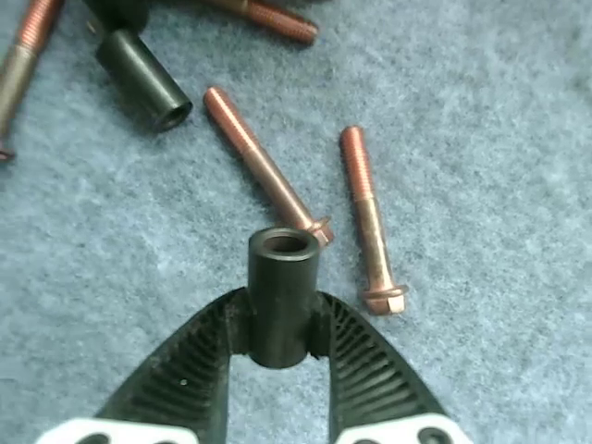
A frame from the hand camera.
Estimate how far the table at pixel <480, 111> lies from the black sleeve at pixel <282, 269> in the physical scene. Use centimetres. approximately 12.6 centimetres
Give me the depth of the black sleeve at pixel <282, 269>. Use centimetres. approximately 9.9 centimetres
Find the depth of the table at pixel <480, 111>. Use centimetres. approximately 17.8 centimetres
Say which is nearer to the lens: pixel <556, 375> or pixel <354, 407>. pixel <354, 407>
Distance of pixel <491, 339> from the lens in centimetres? approximately 17.8 centimetres
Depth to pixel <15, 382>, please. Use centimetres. approximately 15.9 centimetres
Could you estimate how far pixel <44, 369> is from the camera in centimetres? approximately 16.1 centimetres
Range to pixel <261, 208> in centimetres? approximately 16.9 centimetres
